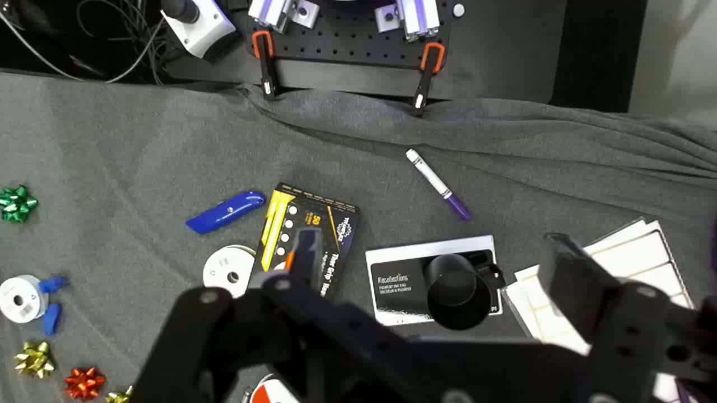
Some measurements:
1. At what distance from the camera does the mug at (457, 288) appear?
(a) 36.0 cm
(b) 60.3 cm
b
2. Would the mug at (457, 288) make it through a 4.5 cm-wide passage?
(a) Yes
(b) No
b
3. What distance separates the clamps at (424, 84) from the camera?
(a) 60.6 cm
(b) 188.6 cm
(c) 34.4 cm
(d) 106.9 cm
a
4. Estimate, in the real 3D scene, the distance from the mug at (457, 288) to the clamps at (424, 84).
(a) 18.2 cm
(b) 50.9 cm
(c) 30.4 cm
c
